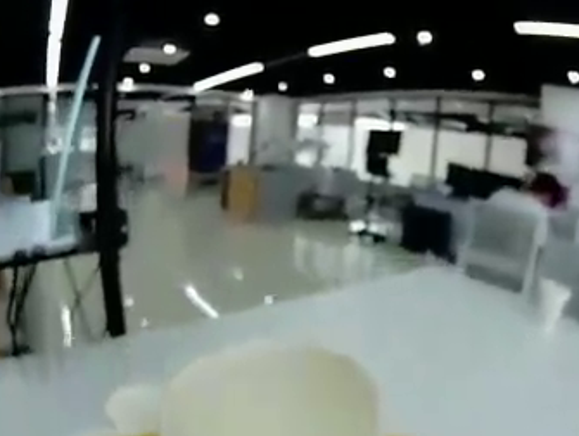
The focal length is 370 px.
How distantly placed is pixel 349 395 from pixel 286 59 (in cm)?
569.7

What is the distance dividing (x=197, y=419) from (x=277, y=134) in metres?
5.529

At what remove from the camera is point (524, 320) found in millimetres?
627

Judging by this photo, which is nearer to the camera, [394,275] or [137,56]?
[394,275]

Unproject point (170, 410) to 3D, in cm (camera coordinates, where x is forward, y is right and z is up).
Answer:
(8.3, -3.1, -5.0)

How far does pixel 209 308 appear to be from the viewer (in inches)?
98.03

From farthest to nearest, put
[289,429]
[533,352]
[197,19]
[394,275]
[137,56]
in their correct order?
[137,56] → [197,19] → [394,275] → [533,352] → [289,429]

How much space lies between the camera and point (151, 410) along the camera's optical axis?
217mm

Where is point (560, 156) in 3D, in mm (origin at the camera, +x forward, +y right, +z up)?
(2235, 2080, 562)

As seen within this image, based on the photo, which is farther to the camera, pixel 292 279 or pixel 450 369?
pixel 292 279

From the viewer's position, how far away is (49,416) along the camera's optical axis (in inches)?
10.82

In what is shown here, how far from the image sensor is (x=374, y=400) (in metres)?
0.089

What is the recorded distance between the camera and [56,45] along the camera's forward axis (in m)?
3.904

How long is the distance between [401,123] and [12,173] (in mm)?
6273

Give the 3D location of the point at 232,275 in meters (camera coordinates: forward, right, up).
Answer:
(3.183, -0.503, -0.508)

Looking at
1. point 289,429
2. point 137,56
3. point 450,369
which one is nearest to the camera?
point 289,429

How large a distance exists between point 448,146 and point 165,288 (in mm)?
4471

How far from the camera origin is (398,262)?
3.890m

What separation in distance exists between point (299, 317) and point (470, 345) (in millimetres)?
291

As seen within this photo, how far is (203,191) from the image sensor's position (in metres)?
5.541

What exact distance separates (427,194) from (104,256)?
14.371ft

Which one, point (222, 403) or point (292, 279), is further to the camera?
point (292, 279)

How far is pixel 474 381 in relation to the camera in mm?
415
